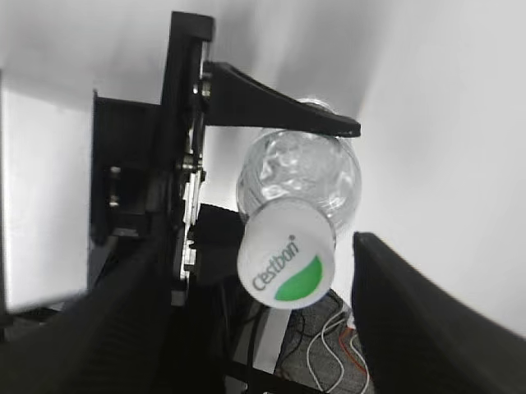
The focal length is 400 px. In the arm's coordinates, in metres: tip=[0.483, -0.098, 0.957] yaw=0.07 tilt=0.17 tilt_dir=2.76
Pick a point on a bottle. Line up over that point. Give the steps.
Bottle: pixel (300, 176)
Where the gripper would land: (262, 261)
Error right in the picture: about 0.009 m
Error up in the picture: about 0.006 m
Picture right, in the arm's axes = (cos(yaw), sin(yaw)) = (cos(0.07), sin(0.07)) = (0.998, 0.070)
Picture up, in the arm's axes = (-sin(yaw), cos(yaw)) = (-0.070, 0.998)
Move = error right * picture right + error up * picture up = 0.009 * (0.998, 0.070) + 0.006 * (-0.070, 0.998) = (0.009, 0.007) m
Goal = tip + move = (0.483, -0.098) + (0.009, 0.007) = (0.492, -0.091) m
Length of the move = sqrt(0.009^2 + 0.007^2) = 0.011 m
Lined up before the move (within 0.02 m)? 0.011 < 0.02, so yes
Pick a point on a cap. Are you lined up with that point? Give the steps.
Cap: pixel (288, 257)
Where the gripper would land: (262, 261)
Error right in the picture: about 0.008 m
Error up in the picture: about 0.002 m
Picture right, in the arm's axes = (cos(yaw), sin(yaw)) = (cos(0.07), sin(0.07)) = (0.998, 0.070)
Picture up, in the arm's axes = (-sin(yaw), cos(yaw)) = (-0.070, 0.998)
Move = error right * picture right + error up * picture up = 0.008 * (0.998, 0.070) + 0.002 * (-0.070, 0.998) = (0.008, 0.003) m
Goal = tip + move = (0.483, -0.098) + (0.008, 0.003) = (0.491, -0.095) m
Length of the move = sqrt(0.008^2 + 0.003^2) = 0.009 m
Lined up (within 0.02 m)? 0.009 < 0.02, so yes
